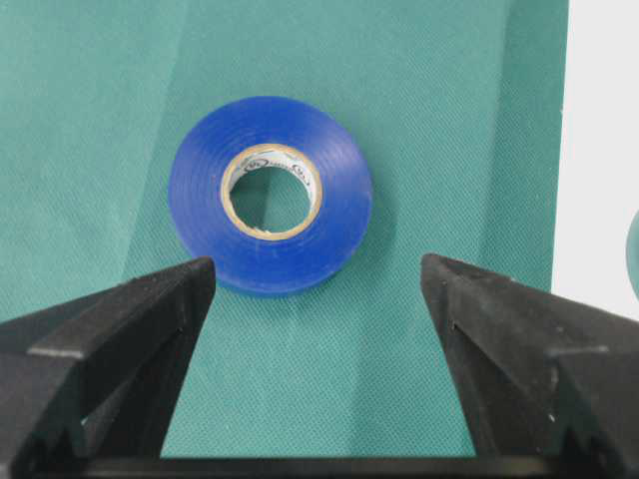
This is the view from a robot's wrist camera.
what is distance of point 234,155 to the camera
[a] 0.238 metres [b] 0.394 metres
[a]
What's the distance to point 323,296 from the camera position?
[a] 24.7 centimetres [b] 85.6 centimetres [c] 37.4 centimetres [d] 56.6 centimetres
[a]
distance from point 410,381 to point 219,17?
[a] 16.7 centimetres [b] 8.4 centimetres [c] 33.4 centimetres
[a]
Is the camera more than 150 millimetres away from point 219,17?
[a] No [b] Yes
[b]
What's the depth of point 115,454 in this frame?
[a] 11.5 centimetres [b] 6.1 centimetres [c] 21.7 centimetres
[a]
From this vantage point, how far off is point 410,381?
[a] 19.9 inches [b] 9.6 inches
[b]
